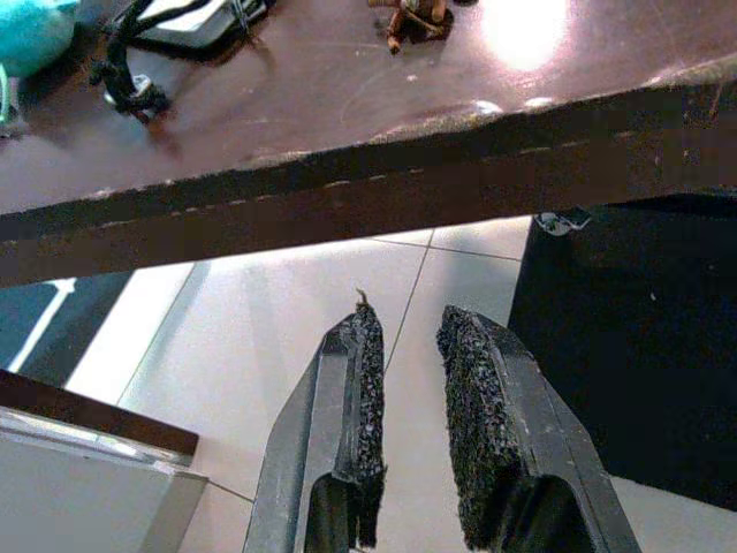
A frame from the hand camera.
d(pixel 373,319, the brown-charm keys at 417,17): 12.6 centimeters
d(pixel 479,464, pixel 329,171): 11.9 centimeters
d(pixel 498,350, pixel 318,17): 17.6 centimeters
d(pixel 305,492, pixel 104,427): 83.9 centimeters
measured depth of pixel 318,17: 20.0 centimeters
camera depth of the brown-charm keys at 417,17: 16.9 centimeters
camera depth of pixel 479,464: 7.3 centimeters
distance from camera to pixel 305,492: 6.3 centimeters
